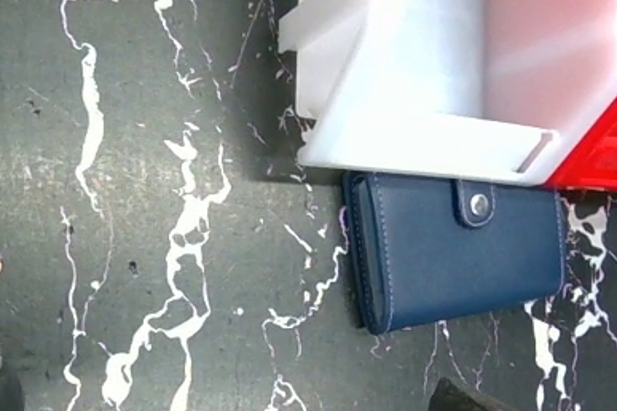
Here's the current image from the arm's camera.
How wide is the small navy bifold card holder at <455, 241>, for grasping purposes? Round it.
approximately 0.06 m
